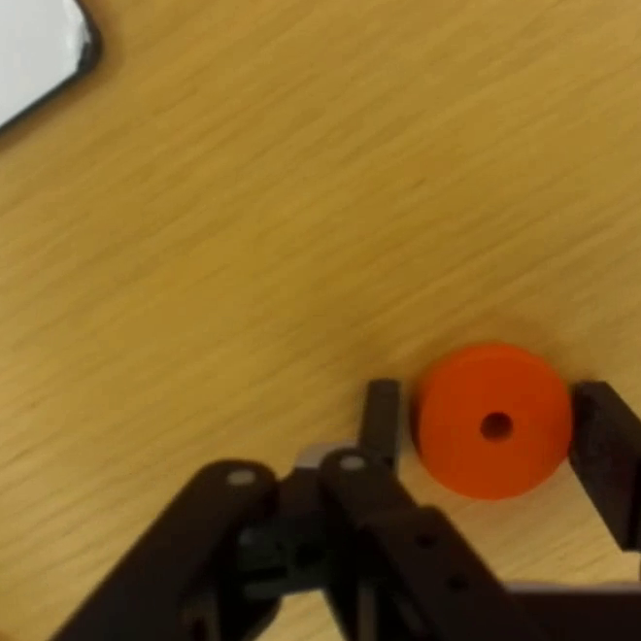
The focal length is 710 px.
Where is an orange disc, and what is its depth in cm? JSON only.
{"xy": [490, 403], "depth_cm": 15.2}
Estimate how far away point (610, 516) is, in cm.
14.4
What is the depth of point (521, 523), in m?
0.17
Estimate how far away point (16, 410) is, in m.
0.16
